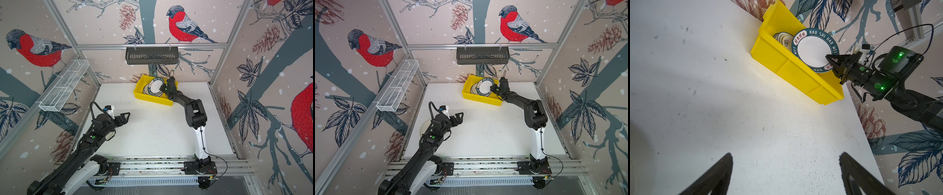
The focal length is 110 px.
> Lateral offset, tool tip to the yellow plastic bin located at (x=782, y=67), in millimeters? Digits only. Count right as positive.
-5
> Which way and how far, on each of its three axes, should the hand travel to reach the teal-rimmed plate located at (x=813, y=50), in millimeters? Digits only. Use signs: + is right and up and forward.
+113, +41, +387
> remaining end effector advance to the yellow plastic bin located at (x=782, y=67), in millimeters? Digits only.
288
